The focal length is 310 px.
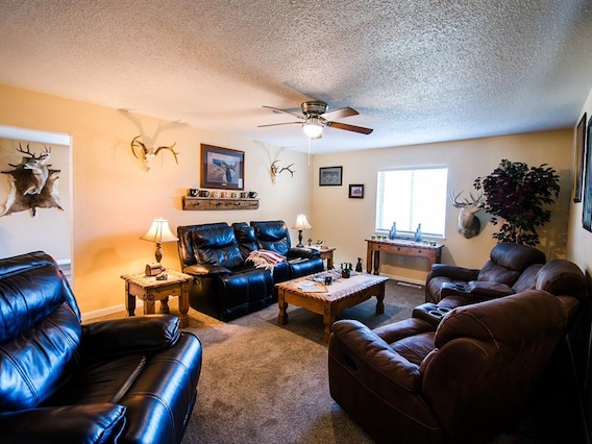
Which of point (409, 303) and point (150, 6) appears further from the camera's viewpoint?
point (409, 303)

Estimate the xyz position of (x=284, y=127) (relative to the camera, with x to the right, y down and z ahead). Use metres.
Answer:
(-0.16, -1.31, 4.30)

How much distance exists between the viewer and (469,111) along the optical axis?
10.8 ft

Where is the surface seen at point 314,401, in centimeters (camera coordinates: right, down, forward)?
(13, 125, 214)

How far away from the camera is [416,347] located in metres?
2.01

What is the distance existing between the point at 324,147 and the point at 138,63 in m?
3.78

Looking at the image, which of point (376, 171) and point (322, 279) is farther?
point (376, 171)

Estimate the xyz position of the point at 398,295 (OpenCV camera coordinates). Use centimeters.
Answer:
(152, 109, 454)

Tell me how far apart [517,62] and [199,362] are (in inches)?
115

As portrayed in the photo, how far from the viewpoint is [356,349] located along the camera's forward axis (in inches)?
69.9

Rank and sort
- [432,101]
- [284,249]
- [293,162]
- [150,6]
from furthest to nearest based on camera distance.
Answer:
1. [293,162]
2. [284,249]
3. [432,101]
4. [150,6]

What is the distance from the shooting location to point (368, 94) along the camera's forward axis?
288 cm

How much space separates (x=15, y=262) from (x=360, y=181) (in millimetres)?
5185

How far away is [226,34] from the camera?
188 centimetres

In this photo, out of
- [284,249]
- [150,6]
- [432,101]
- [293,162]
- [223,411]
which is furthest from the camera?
[293,162]

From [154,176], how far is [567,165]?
540cm

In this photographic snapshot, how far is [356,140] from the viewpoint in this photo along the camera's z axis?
4944 mm

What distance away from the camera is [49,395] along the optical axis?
4.91ft

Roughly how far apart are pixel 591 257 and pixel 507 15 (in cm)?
178

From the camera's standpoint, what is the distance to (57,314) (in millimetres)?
1804

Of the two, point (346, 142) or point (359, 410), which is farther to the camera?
point (346, 142)

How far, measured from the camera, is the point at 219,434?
6.00 ft

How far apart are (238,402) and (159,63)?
8.24 feet
